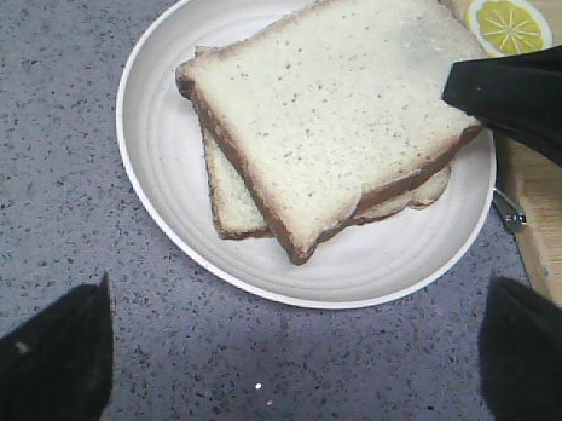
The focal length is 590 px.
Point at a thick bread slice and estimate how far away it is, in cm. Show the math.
Position in the image: (324, 108)
Opposite edges: (294, 13), (409, 189)
Apparent size = √((409 − 294)² + (189 − 13)²) = 210 px
True size ≈ 10.5 cm
Distance from the camera = focal length × true size / apparent size = 590 × 10.5 / 210 = 29.5 cm
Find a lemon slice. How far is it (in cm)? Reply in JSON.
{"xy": [509, 27], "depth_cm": 38.3}
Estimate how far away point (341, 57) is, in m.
0.292
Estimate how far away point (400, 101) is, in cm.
28.6
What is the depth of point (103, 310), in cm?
9.8
